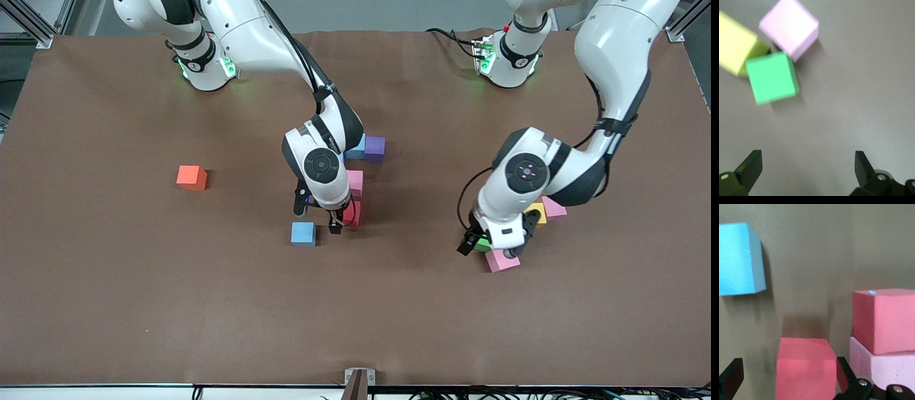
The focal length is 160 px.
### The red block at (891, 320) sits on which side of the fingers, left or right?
It's right for the red block at (891, 320).

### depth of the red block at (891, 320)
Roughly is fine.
About 15 cm.

